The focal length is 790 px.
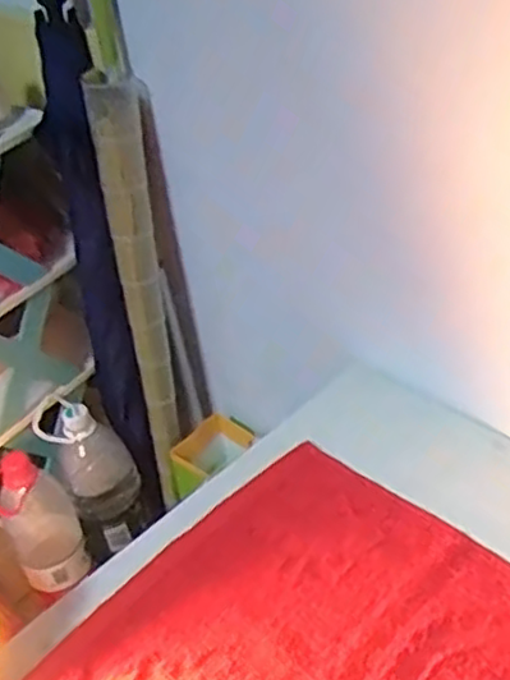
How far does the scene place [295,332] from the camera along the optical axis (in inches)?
45.52

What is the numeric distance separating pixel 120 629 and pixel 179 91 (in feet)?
1.92

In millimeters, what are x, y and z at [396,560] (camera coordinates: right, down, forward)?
(107, 166, 594)

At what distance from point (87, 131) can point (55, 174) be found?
6.6cm

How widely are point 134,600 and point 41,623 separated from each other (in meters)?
0.07

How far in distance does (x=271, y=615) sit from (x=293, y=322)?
617 mm

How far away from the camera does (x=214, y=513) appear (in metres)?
0.65

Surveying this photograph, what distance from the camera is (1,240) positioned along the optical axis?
32.69 inches

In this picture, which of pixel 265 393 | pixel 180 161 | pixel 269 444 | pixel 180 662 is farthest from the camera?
pixel 265 393

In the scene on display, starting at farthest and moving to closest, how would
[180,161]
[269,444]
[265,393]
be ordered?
[265,393]
[180,161]
[269,444]

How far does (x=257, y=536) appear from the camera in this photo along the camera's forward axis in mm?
623

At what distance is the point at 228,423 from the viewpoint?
1005 millimetres

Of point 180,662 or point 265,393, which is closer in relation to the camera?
point 180,662

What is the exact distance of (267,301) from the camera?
1.12 m

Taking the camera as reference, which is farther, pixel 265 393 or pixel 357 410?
pixel 265 393

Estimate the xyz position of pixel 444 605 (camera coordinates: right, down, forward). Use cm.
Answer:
(13.5, 19.0, 56.3)

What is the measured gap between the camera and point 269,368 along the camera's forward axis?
1164mm

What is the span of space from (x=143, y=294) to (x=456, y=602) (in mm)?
474

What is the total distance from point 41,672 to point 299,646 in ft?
0.60

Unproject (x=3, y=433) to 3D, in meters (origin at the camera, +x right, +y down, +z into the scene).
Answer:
(-0.290, 0.108, 0.920)

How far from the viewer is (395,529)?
617 mm

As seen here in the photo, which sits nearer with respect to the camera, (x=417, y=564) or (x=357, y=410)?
(x=417, y=564)

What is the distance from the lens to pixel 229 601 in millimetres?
585
